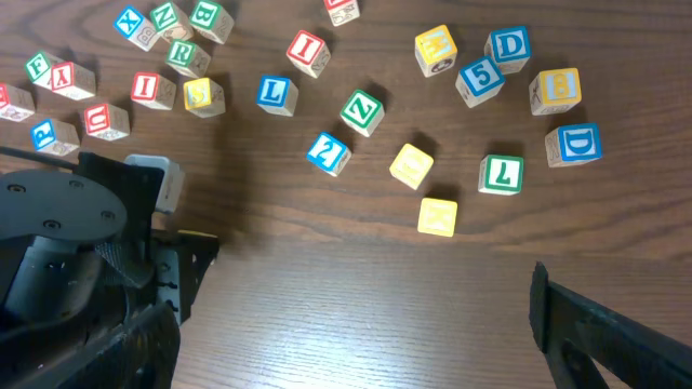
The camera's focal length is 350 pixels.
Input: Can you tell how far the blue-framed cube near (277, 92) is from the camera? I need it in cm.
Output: 34.4 centimetres.
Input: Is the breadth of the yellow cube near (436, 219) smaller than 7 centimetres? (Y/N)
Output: Y.
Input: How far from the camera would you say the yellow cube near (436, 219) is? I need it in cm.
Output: 30.7 centimetres.
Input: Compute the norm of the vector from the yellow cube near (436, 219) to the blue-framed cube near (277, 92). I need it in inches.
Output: 7.6 inches.
